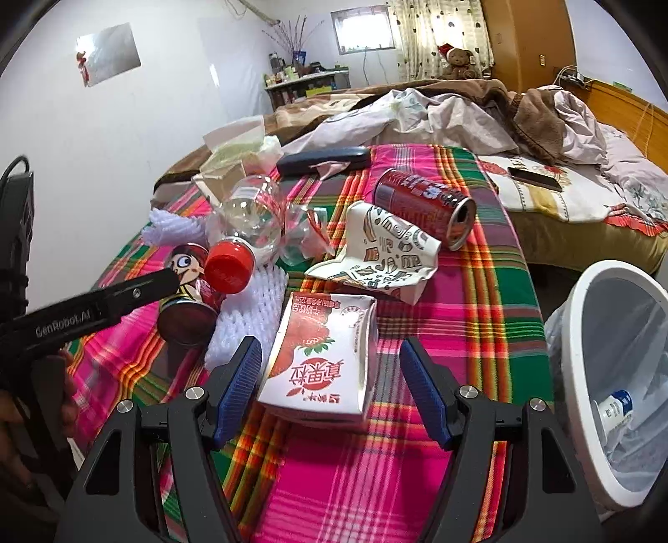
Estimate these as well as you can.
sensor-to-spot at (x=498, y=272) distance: 0.17m
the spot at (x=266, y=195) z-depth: 0.20m
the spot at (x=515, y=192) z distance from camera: 0.44m
